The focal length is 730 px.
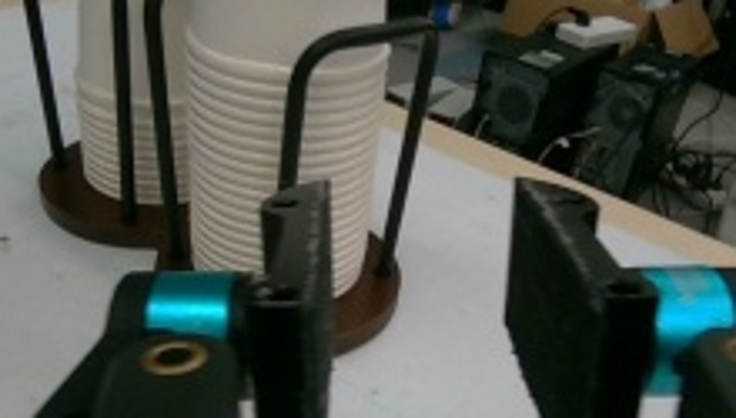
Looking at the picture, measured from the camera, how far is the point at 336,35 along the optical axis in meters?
0.229

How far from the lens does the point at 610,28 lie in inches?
71.92

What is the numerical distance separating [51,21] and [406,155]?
420 mm

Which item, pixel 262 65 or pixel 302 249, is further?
pixel 262 65

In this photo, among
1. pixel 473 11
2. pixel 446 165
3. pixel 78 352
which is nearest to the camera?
pixel 78 352

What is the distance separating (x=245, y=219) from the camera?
274 mm

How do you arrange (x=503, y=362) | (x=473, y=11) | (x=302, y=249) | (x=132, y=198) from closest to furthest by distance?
(x=302, y=249) < (x=503, y=362) < (x=132, y=198) < (x=473, y=11)

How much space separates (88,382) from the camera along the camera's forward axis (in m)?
0.081

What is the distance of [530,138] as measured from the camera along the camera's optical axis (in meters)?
1.653

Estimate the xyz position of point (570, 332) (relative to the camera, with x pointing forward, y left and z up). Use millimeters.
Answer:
(88, -25, -15)

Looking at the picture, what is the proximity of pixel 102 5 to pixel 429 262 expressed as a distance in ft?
0.613

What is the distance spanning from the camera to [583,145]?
5.774 feet

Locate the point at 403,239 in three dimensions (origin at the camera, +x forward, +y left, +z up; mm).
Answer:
(375, -18, -16)

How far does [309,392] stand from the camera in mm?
84

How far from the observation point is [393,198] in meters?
0.307

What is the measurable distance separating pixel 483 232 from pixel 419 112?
0.396ft

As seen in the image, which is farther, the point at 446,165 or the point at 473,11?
the point at 473,11

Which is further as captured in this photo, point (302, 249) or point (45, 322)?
point (45, 322)

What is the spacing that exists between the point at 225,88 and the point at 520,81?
4.706ft

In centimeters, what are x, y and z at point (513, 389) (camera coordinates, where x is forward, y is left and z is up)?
(28.7, -5.9, -7.3)

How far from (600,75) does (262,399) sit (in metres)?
1.777

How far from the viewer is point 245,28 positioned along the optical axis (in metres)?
0.243

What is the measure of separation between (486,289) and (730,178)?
1.867 meters
